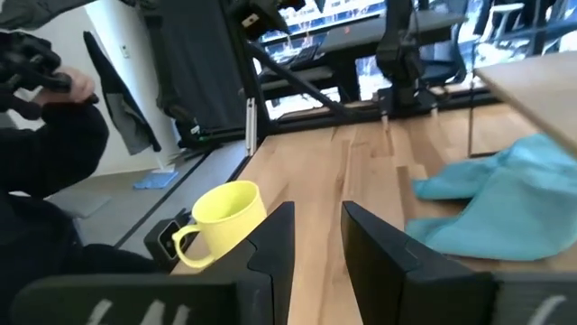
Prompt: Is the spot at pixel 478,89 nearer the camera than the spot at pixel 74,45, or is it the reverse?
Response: spot at pixel 478,89

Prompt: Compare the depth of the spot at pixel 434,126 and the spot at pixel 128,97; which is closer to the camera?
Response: spot at pixel 434,126

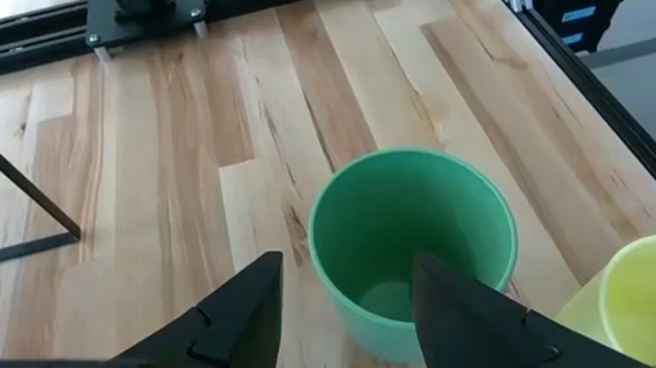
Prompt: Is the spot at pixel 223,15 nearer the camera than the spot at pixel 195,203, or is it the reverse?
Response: spot at pixel 195,203

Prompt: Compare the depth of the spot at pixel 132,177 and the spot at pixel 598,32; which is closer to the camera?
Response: spot at pixel 132,177

